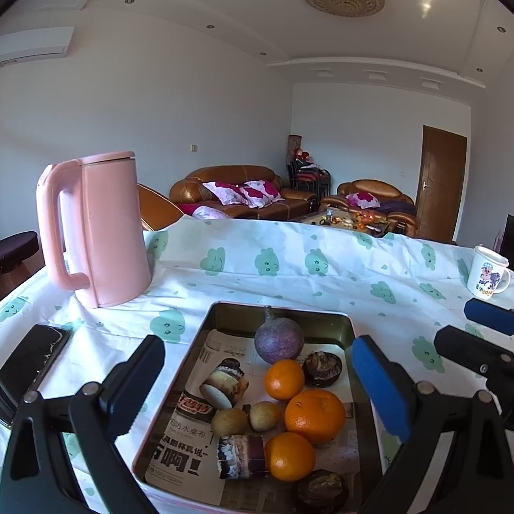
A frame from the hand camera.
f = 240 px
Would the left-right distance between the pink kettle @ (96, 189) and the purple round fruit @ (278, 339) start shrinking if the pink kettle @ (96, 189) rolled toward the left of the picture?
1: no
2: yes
1

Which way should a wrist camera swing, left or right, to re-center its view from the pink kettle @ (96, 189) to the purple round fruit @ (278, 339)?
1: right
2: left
1

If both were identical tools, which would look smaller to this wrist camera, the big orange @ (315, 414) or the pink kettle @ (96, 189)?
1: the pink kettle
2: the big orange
1

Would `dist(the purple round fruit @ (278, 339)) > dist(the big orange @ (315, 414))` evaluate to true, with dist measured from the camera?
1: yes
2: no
1

